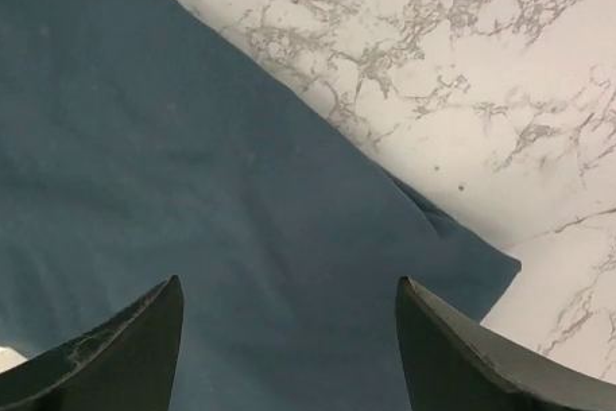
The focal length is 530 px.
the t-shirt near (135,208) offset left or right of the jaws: 3.7 inches left
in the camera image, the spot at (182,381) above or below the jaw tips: below
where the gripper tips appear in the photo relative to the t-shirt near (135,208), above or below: below
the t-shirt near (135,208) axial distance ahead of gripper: 5.2 inches
